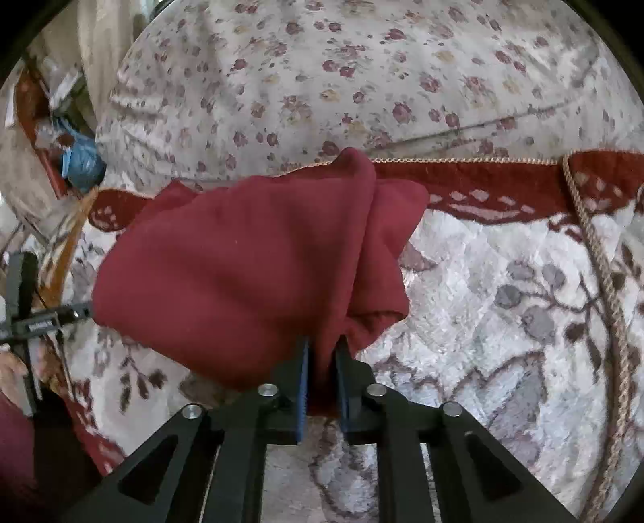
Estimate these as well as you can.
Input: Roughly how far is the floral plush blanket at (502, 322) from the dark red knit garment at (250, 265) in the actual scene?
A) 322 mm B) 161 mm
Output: B)
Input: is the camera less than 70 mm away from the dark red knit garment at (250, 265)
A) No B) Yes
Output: A)
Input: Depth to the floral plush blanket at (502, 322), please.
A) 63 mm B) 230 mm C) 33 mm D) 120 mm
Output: D)
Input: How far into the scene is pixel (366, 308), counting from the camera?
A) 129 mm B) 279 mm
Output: A)
